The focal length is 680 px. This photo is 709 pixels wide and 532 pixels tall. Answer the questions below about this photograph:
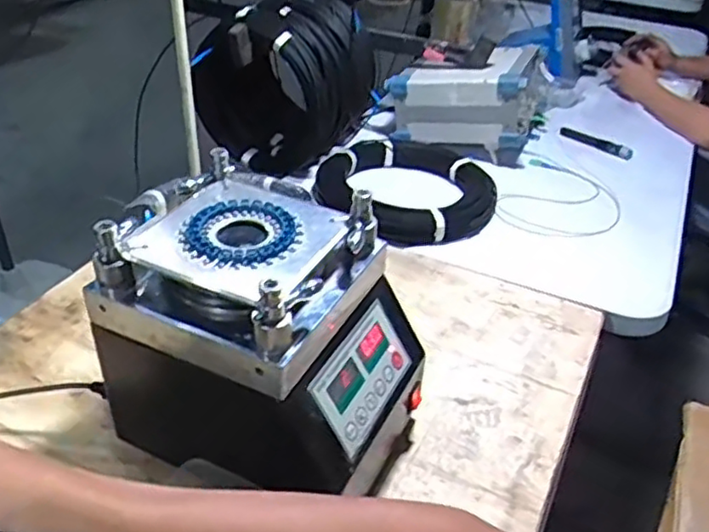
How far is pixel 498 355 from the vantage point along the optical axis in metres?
0.934

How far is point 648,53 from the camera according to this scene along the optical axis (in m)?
1.740

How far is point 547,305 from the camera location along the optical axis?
1.032 metres

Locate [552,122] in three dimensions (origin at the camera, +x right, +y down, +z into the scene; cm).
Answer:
(47.6, -34.5, 163.2)

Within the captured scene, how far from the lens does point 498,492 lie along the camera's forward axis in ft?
2.463

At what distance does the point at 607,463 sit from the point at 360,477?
104.9 cm

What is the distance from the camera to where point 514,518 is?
2.380ft

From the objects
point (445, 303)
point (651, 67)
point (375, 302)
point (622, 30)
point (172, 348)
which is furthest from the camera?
point (622, 30)

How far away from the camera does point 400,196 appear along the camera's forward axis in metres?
1.408

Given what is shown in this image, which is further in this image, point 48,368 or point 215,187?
point 48,368

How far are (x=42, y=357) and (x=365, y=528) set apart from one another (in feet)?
2.186

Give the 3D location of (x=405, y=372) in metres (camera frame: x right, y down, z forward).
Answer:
(0.056, 0.117, 0.742)

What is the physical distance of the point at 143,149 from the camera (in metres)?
1.517

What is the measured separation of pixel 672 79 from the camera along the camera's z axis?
1690 millimetres

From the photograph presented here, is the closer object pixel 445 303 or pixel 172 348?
pixel 172 348

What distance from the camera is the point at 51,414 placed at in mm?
824

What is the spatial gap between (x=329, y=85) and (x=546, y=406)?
0.760 metres

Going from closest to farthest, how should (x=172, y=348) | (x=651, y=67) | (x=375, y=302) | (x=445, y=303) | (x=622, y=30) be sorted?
1. (x=172, y=348)
2. (x=375, y=302)
3. (x=445, y=303)
4. (x=651, y=67)
5. (x=622, y=30)

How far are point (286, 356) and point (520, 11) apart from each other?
5.946ft

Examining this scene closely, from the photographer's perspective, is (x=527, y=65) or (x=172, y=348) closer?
(x=172, y=348)

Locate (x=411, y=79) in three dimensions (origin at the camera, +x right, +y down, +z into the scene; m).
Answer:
(0.123, -0.401, 1.455)

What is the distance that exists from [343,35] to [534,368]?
2.591ft

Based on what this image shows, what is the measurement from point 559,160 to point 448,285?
60.3cm
